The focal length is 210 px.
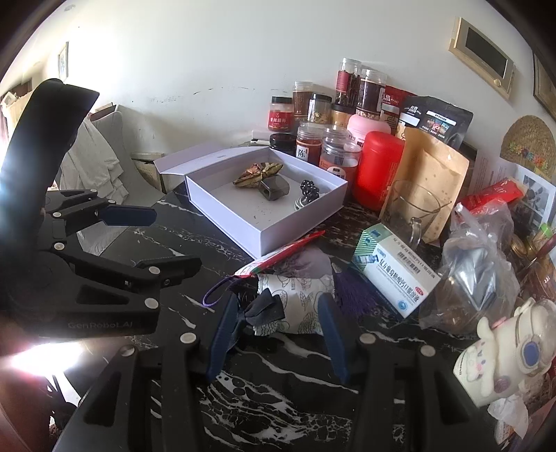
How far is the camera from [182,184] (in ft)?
1.535

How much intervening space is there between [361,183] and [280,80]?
418mm

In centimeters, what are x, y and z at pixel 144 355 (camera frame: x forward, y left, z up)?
(6.6, 5.4, -4.7)

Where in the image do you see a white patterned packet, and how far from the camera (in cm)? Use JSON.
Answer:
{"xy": [299, 299], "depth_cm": 21.4}

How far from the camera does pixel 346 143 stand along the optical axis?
41.6 centimetres

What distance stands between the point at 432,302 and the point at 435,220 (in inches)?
6.96

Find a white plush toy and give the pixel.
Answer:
(504, 351)

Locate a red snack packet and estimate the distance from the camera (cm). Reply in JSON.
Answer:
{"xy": [278, 254], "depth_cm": 25.6}

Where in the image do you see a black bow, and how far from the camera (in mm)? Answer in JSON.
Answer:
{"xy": [261, 309], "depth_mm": 196}

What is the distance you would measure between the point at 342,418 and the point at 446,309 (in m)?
0.184

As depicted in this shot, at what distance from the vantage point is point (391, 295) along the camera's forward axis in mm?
247

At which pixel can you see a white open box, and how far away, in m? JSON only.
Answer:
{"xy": [288, 226], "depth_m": 0.310}

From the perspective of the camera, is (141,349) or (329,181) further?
(329,181)

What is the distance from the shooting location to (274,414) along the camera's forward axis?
0.165 meters

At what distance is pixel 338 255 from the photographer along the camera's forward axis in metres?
0.330

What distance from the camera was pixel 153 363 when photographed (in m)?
0.063

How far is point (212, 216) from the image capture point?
0.365 metres

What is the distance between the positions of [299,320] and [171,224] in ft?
0.944

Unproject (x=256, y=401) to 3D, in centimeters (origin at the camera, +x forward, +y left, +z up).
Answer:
(17.4, 2.1, -16.7)

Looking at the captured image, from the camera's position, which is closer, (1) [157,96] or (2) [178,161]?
(2) [178,161]

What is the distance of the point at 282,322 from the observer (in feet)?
0.690

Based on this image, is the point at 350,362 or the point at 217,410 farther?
the point at 217,410

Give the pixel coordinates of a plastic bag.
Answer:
[480, 264]
